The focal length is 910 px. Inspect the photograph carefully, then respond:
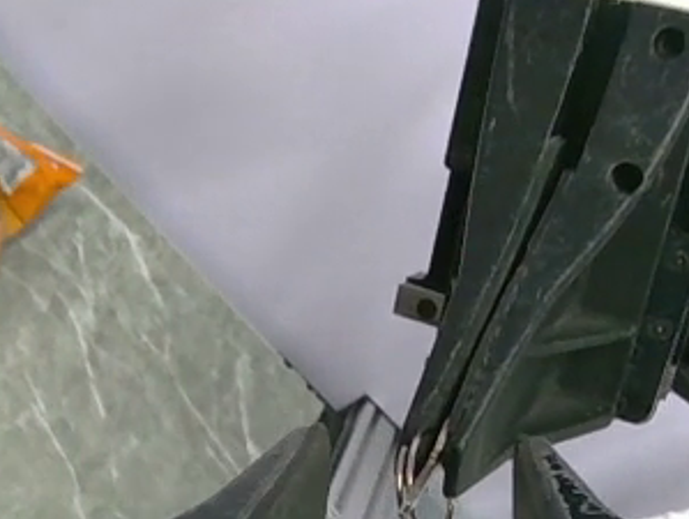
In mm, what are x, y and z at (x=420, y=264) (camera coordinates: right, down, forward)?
(66, 5, 778)

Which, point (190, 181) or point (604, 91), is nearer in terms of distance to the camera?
point (604, 91)

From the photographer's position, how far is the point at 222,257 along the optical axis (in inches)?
31.53

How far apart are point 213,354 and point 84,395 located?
13.9cm

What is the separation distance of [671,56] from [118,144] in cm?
64.4

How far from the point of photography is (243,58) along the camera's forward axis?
0.740 meters

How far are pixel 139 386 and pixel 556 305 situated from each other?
1.639 ft

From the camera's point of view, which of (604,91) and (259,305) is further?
(259,305)

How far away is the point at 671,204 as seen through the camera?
0.690ft

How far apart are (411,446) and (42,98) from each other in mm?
671

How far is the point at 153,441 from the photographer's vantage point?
634mm

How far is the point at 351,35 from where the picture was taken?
711 millimetres

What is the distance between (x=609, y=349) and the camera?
220 mm

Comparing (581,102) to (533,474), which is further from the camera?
(581,102)

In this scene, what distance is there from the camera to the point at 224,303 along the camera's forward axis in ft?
2.565

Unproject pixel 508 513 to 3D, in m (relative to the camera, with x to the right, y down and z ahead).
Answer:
(0.162, 0.252, 0.868)

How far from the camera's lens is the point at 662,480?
2.710 ft
